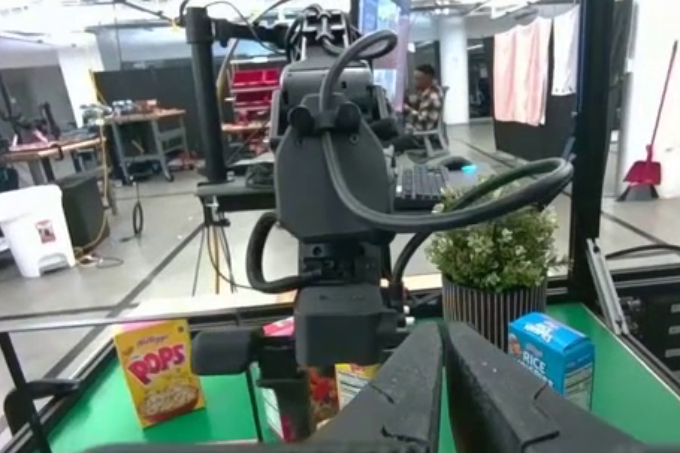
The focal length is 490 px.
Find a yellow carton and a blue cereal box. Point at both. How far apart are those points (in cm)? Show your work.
Yellow carton: pixel (153, 344), depth ≈ 53.2 cm
Blue cereal box: pixel (549, 346), depth ≈ 43.5 cm
Offset across the image ≈ 40.7 cm
Depth offset = 53.2 − 43.5 = 9.7 cm
Total distance = √(offset across the image² + depth offset²) = √(40.7² + 9.7²) = 41.8 cm
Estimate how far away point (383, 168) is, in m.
0.262
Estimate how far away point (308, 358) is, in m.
0.268
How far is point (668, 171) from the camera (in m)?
4.082
